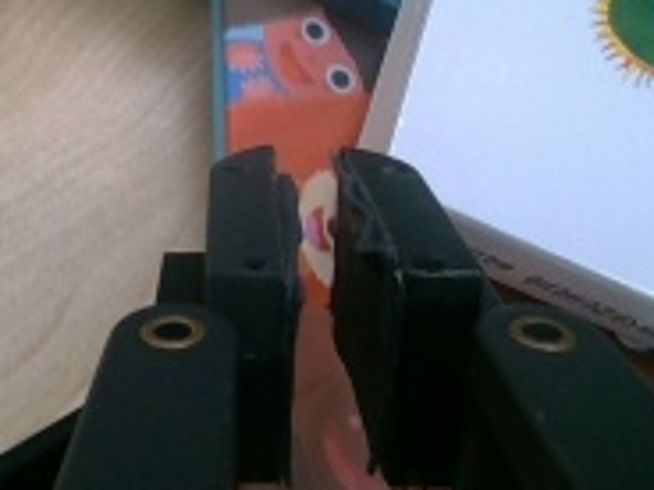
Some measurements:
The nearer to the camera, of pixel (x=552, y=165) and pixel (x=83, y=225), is pixel (x=552, y=165).
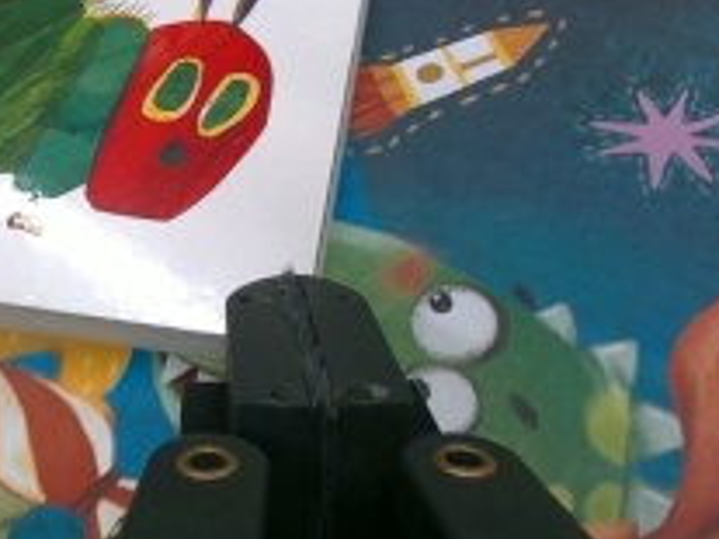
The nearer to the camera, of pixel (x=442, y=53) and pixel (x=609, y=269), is pixel (x=609, y=269).
